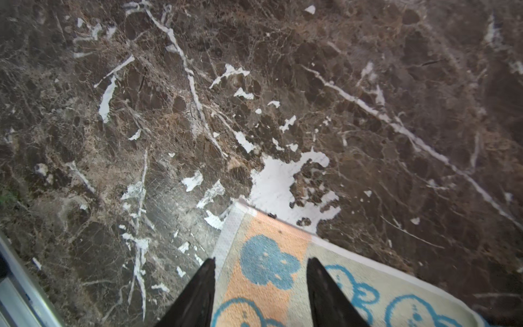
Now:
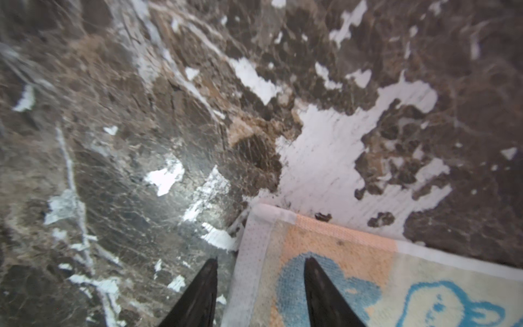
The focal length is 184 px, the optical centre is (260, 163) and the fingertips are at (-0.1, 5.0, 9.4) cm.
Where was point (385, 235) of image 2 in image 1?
[306, 231]
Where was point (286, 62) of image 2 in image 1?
[259, 136]
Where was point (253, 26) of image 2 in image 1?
[246, 119]
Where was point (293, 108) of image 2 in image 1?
[260, 156]
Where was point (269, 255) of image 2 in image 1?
[239, 232]
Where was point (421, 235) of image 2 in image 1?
[326, 235]
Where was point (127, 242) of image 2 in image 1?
[162, 216]
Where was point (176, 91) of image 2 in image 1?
[207, 141]
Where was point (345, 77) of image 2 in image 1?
[286, 145]
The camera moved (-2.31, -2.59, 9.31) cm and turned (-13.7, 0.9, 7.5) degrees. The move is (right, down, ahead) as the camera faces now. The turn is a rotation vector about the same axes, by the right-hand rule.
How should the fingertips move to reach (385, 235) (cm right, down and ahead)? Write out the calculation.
Same point in image 1: (306, 231)
Lens distortion: small
Corrected for the turn = (306, 231) rotated by (13.7, -0.9, -7.5) degrees = (306, 178)
Parallax in x = 306 - 385 = -79 px
Pixels from centre = 306 - 260 = 46 px
Depth = (focal length * move right - pixels from centre * move ahead) / parallax = (184 * (-2.31) - 46 * 9.31) / (-79) = (-425.04 - 428.26) / (-79) = -853.3 / (-79) = 10.8 cm
Right of the camera ≈ 7.4 cm
Down from the camera ≈ 4.0 cm
From the fingertips = (right, down, depth) - fingertips = (7.4, 4.0, 10.8) - (-0.1, 5.0, 9.4) = (7.5, -1.0, 1.4) cm
Would closing now pinch that exact spot? no
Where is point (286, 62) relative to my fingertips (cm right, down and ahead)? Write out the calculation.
Same point in image 1: (259, 136)
Lens distortion: small
Corrected for the turn = (259, 136) rotated by (13.7, -0.9, -7.5) degrees = (249, 89)
Parallax in x = 249 - 286 = -37 px
Pixels from centre = 249 - 260 = -11 px
Depth = (focal length * move right - pixels from centre * move ahead) / parallax = (184 * (-2.31) - (-11) * 9.31) / (-37) = (-425.04 - (-102.41)) / (-37) = -322.63 / (-37) = 8.7 cm
Right of the camera ≈ 1.3 cm
Down from the camera ≈ -4.5 cm
From the fingertips = (right, down, depth) - fingertips = (1.3, -4.5, 8.7) - (-0.1, 5.0, 9.4) = (1.4, -9.5, -0.7) cm
Would closing now pinch that exact spot? no
